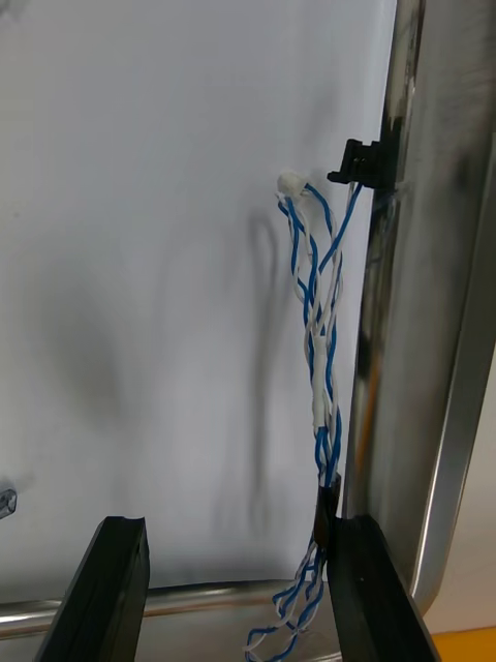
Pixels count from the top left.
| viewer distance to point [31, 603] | 6 inches |
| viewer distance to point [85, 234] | 4 inches |
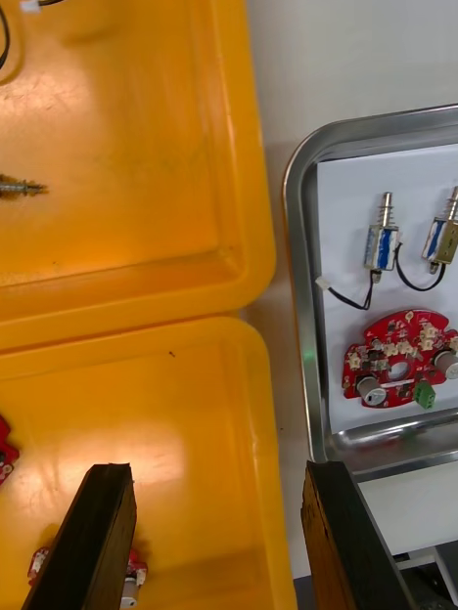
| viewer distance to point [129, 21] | 8 inches |
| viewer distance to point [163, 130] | 9 inches |
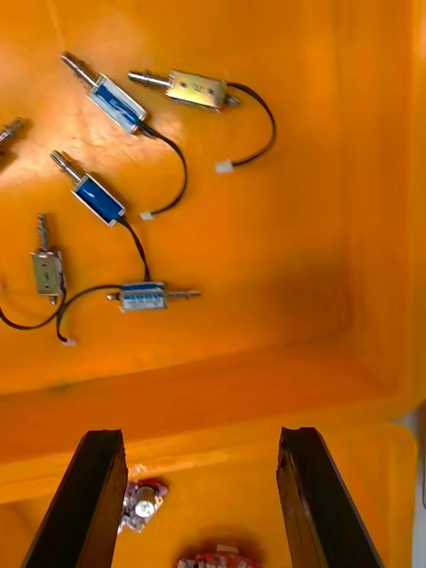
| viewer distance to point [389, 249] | 7 inches |
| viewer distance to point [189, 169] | 8 inches |
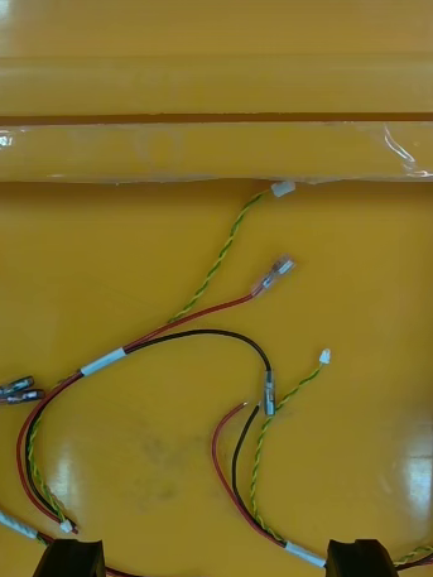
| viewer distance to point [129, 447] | 10 inches |
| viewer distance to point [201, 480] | 10 inches |
